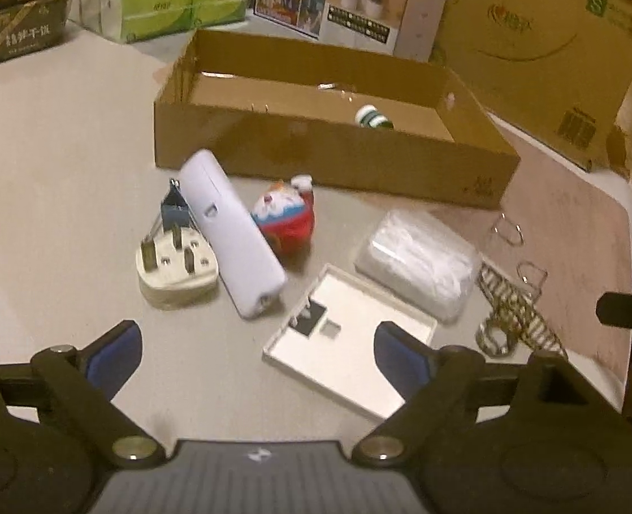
(1) Between the surface at (433, 318) and the open cardboard tray at (327, 160), which is at greater depth?
Solution: open cardboard tray at (327, 160)
(2) Which object lies further away from the lens, the white plug at (177, 268) or the surface at (17, 57)?
Solution: surface at (17, 57)
(3) Could you estimate how far the pale-covered bed at (33, 183) is from the camera? [centimeters] Round it. Leave out the unit.
Solution: 30
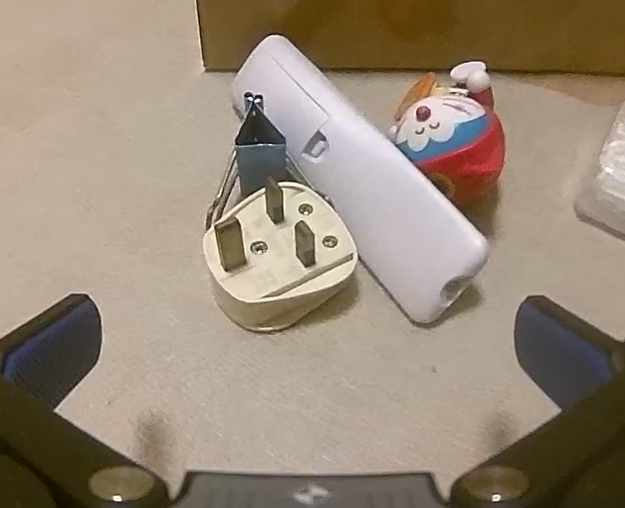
(4) Between the surface at (67, 156) and the plug at (278, 254), which is at greater depth?
Solution: surface at (67, 156)
(5) Which object lies further away from the lens, the cardboard tray at (482, 23) or the surface at (460, 282)?
Solution: cardboard tray at (482, 23)
(6) Could you estimate how far the surface at (414, 2) is from the camera? [centimeters] Round it. Leave out the unit.
Solution: 27
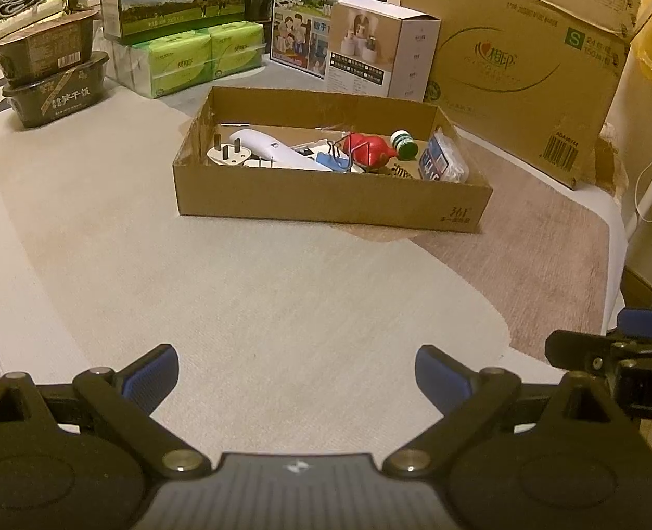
(7) Between the surface at (354, 352) and the red toy at (368, 149), which is at greater depth?
Solution: red toy at (368, 149)
(8) Which object lies further away from the lens, the tray at (329, 196) or the surface at (465, 65)?
Solution: surface at (465, 65)
(9) Could you estimate how far the surface at (542, 255) is from the camera? [centimeters] Round it. Leave out the unit.
Solution: 43
